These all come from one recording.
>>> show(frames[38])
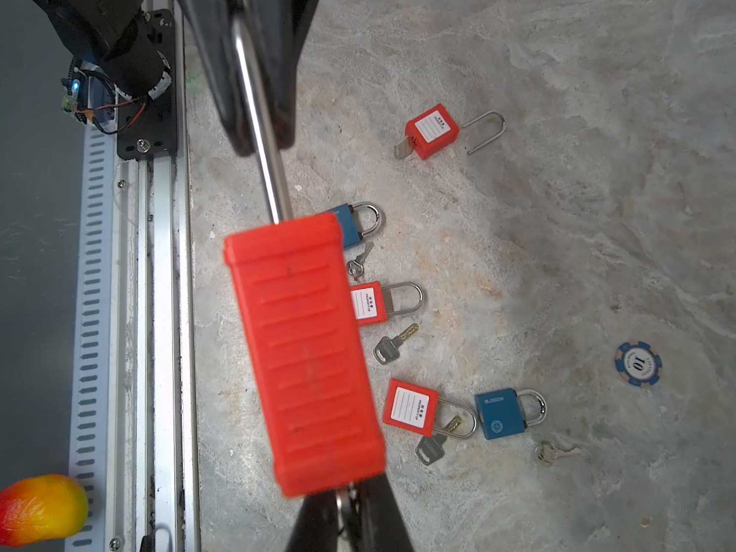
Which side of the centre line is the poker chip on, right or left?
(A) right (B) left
(A) right

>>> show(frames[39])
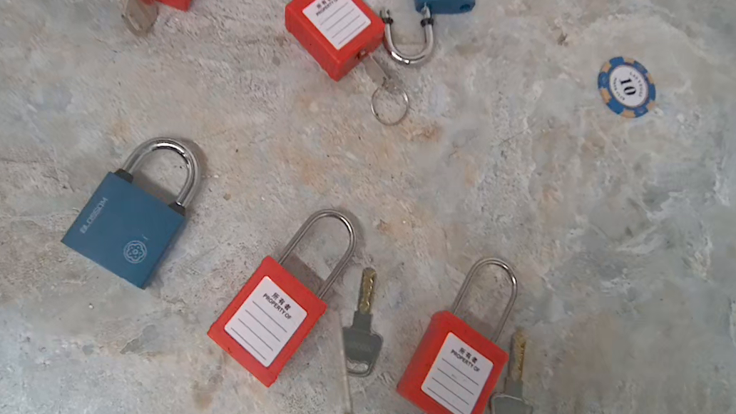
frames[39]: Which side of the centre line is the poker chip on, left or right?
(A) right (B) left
(A) right

